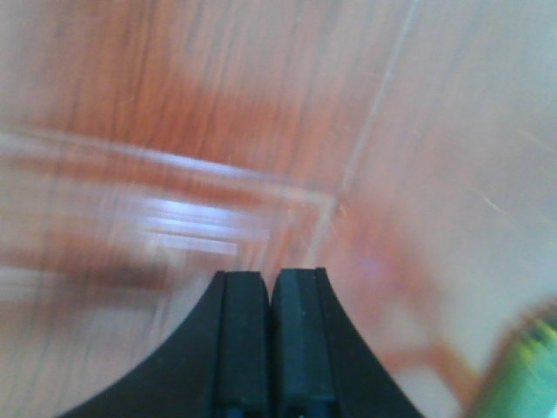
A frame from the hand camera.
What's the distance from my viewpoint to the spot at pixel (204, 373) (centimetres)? I'd say 7.1 centimetres.
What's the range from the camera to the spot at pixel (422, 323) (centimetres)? 19.6 centimetres from the camera.
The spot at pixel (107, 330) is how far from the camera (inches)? 6.1 inches, roughly.
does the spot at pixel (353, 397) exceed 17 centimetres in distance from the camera No
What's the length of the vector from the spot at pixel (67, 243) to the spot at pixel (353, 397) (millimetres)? Straight line: 105 millimetres.
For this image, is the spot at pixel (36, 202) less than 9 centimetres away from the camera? No
